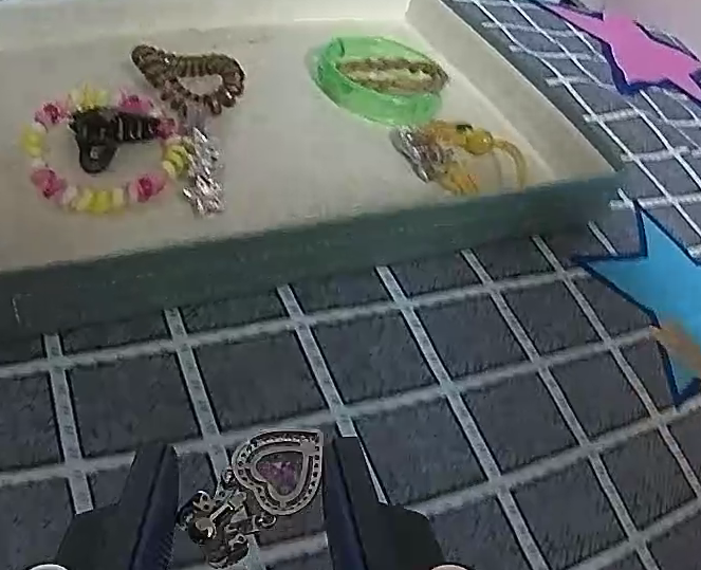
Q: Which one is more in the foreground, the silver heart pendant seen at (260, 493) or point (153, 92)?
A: The silver heart pendant seen at (260, 493)
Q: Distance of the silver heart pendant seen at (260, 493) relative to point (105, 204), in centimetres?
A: 15.0 centimetres
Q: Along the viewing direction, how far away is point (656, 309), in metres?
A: 0.290 metres
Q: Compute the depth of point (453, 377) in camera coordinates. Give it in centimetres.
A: 23.2 centimetres
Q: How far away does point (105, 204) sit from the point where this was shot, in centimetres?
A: 23.3 centimetres
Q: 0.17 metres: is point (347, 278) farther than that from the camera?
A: Yep
